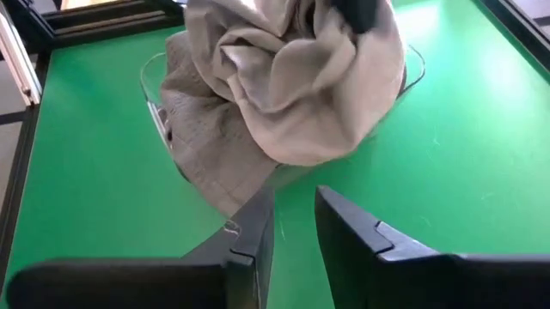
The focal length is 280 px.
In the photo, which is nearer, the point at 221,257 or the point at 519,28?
the point at 221,257

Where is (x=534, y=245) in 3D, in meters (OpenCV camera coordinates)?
(0.277, 0.096, 0.294)

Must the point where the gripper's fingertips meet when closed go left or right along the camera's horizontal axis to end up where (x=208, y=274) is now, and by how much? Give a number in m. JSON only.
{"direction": "left", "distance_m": 0.018}

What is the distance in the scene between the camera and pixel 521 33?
43.3 cm

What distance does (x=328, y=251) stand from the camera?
0.09 meters

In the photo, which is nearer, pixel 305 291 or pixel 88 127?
pixel 305 291

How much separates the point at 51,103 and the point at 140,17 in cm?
20.5

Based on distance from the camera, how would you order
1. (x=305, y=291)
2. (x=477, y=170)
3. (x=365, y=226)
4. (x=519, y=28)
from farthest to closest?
1. (x=519, y=28)
2. (x=477, y=170)
3. (x=305, y=291)
4. (x=365, y=226)

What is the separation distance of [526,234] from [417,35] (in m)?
0.32

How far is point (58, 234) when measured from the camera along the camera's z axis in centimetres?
31.9

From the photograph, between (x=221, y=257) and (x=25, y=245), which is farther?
(x=25, y=245)

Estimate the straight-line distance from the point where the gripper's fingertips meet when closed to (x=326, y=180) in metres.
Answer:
0.23

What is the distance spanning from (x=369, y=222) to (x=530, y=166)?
1.274ft

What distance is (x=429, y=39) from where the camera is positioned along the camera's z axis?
44.5 cm

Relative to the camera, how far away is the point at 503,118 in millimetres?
369

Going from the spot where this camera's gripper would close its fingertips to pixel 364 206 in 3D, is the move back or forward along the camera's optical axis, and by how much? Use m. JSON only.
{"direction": "forward", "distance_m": 0.211}

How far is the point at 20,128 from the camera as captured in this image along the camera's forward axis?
1.300ft

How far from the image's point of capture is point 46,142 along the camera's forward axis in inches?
15.02

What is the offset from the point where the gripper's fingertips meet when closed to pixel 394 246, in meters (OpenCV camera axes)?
(0.017, 0.002, -0.047)

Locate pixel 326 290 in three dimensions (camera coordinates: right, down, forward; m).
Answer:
(0.054, 0.137, 0.280)

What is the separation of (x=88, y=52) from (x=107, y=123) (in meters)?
0.17

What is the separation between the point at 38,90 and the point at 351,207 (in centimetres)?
52.3

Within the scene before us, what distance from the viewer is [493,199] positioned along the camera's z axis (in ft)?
1.04

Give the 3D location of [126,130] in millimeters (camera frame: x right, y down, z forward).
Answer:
(-204, -35, 386)

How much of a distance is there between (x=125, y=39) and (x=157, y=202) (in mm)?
318

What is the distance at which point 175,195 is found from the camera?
0.34m

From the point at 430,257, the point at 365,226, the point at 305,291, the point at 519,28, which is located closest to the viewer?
the point at 430,257
